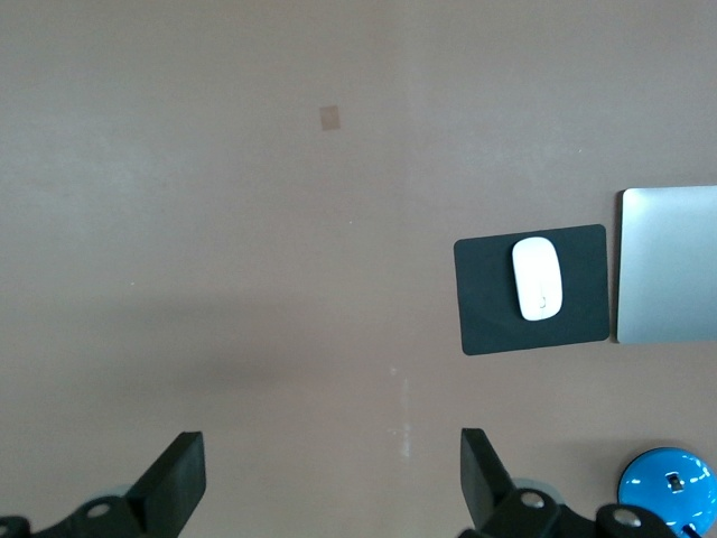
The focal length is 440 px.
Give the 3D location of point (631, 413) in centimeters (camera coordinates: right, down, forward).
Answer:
(38.7, 20.0, 61.8)

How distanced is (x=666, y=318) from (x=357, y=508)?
51.3 cm

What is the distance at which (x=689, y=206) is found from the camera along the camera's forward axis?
0.570 metres

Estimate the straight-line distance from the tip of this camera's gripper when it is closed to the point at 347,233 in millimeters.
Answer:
431

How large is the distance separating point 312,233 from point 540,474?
481 millimetres

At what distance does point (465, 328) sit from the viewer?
59.9 cm

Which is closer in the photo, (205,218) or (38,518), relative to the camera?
(205,218)

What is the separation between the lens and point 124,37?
543mm

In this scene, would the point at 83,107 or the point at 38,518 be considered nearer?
the point at 83,107

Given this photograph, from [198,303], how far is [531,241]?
0.455 metres

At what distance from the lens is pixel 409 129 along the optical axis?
0.560m

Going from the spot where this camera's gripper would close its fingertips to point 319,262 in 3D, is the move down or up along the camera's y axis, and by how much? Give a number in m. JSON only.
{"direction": "up", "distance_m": 0.077}

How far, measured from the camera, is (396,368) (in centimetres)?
60.7

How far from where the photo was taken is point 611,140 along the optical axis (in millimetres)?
563

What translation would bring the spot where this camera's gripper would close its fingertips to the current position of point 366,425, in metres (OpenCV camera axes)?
(0.017, 0.154, 0.455)

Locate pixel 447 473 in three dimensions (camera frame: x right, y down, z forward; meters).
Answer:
(0.125, 0.291, 0.630)

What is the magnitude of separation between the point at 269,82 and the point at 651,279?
0.570 m

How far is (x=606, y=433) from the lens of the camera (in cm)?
62.2

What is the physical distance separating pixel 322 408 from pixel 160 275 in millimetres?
289

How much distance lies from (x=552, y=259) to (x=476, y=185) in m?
0.140

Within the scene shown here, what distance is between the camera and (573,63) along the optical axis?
0.549m

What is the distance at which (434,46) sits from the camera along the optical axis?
21.48 inches

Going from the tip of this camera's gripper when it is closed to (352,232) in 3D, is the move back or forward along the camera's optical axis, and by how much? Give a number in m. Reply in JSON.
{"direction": "forward", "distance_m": 0.415}

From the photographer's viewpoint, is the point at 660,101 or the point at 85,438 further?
the point at 85,438

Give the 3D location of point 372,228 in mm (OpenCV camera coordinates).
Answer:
(14, -61, 578)
